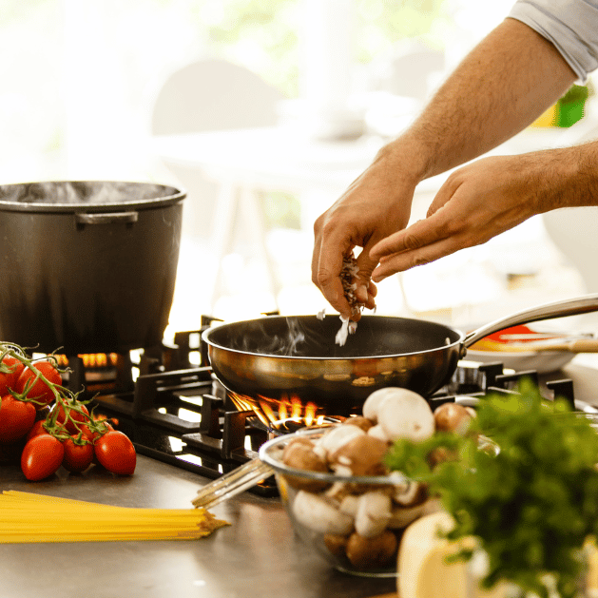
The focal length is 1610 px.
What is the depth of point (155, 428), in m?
1.897
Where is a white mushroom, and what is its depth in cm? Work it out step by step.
Pixel: (320, 514)
Edge pixels: (293, 501), (351, 530)
Apparent span = √((351 − 293)² + (530 − 501)²) = 65 px
Real span ≈ 5.5 cm
Depth = focal length × real span ÷ apparent span = 1610 × 5.5 ÷ 65 = 136.2 cm
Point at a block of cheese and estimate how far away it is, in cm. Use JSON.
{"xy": [431, 572], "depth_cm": 126.4}
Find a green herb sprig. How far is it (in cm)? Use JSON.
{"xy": [525, 489], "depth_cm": 107.2}
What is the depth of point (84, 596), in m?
1.391
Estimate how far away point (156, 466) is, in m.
1.755
